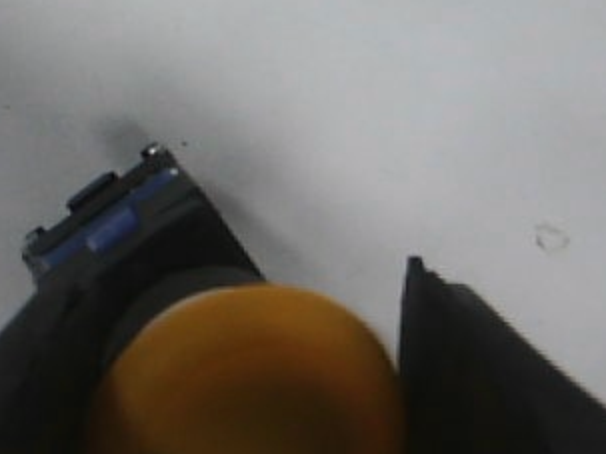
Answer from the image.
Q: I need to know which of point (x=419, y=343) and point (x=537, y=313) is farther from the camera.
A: Point (x=537, y=313)
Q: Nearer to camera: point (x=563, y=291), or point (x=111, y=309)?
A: Point (x=111, y=309)
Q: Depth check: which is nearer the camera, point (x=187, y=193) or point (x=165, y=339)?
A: Point (x=165, y=339)
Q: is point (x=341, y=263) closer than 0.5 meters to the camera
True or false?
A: True
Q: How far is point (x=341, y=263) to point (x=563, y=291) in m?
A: 0.057 meters
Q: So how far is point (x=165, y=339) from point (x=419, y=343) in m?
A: 0.032 meters
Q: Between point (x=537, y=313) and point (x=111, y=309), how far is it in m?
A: 0.131 meters
